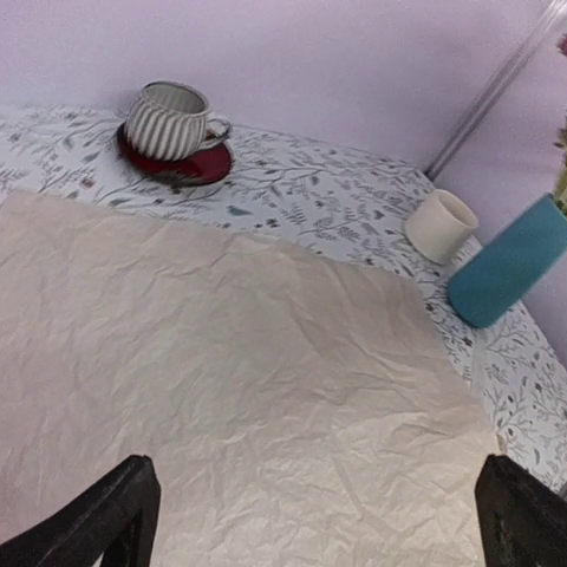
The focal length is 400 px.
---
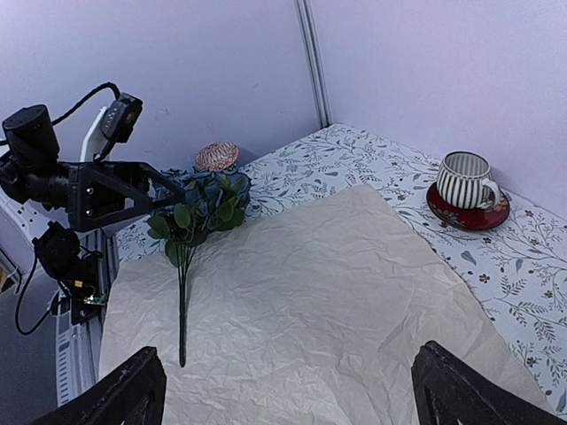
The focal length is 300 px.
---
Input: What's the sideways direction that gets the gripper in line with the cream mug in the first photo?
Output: left
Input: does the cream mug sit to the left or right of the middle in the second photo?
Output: right
